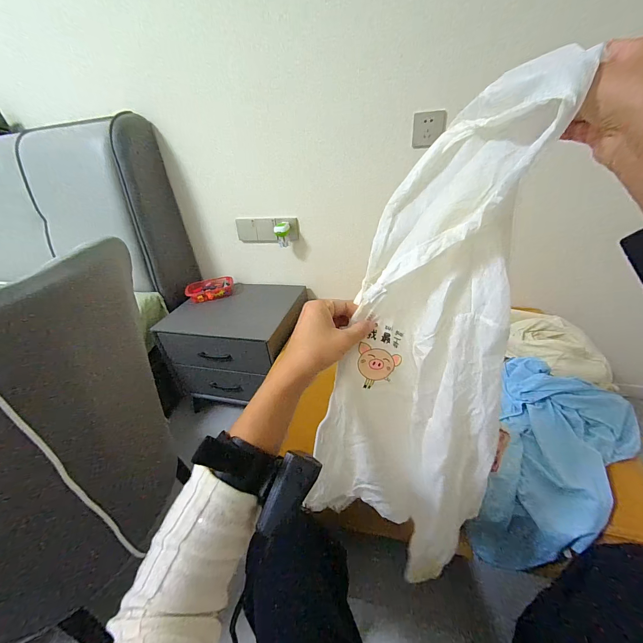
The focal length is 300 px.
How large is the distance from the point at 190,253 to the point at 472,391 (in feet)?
4.02

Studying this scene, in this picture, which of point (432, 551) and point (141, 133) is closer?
point (432, 551)

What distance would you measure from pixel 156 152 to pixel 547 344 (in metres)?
1.37

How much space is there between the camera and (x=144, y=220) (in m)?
1.06

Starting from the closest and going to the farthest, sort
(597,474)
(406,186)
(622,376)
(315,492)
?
1. (406,186)
2. (315,492)
3. (597,474)
4. (622,376)

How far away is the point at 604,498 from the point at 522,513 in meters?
0.13

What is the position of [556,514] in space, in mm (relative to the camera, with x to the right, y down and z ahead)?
(413, 339, 529)

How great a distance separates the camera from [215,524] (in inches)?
9.39

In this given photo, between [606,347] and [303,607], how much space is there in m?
0.87

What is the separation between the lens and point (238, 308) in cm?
125.5

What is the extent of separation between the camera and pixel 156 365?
3.649ft

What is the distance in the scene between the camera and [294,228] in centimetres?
112.5

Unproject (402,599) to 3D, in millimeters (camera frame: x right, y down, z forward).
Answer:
(189, 650, 701)

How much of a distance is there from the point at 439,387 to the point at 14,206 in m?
1.83

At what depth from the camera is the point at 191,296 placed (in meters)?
1.22

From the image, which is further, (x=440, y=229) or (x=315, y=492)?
(x=315, y=492)

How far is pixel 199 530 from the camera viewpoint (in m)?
0.23

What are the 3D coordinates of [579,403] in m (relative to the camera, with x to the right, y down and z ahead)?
(0.565, 0.180, 0.656)

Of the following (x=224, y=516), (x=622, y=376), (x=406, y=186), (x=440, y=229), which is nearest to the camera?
(x=224, y=516)

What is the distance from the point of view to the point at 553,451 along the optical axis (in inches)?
22.92

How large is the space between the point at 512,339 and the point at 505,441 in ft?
1.40

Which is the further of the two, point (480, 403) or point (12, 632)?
point (12, 632)

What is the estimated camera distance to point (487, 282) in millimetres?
318
